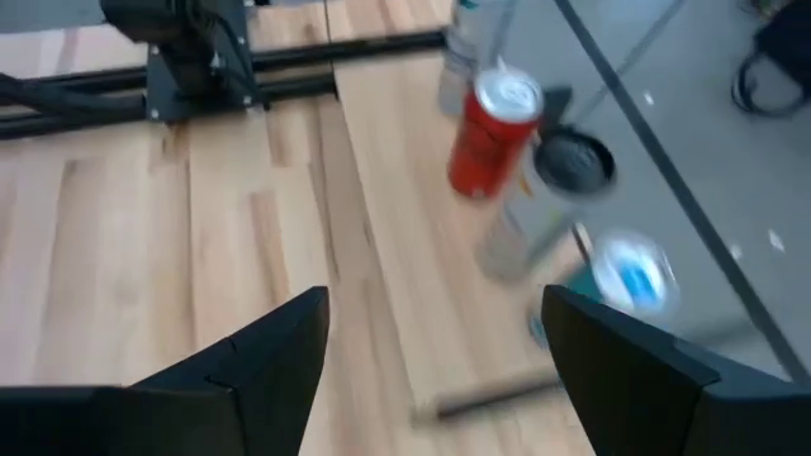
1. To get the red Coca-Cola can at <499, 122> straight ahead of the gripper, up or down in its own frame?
It's up in the gripper's frame.
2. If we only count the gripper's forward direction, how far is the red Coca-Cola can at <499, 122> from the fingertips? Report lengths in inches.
Close to 9.2 in.
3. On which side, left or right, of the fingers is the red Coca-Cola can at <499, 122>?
The answer is right.
